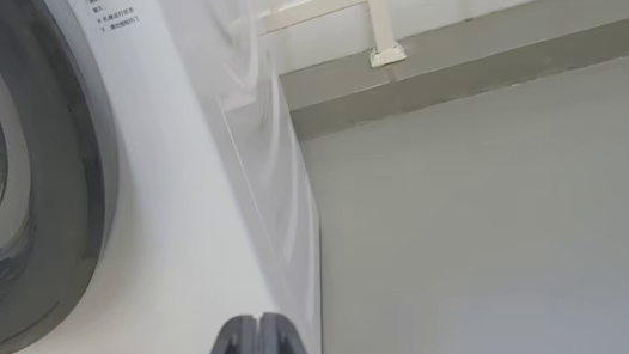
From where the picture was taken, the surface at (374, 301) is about 74.5 cm away.
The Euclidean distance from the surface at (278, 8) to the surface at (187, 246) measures 77.6 cm.
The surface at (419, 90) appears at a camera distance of 118.2 cm.
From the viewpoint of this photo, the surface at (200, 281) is 48.9 cm away.
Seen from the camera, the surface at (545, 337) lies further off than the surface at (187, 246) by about 15.4 cm.
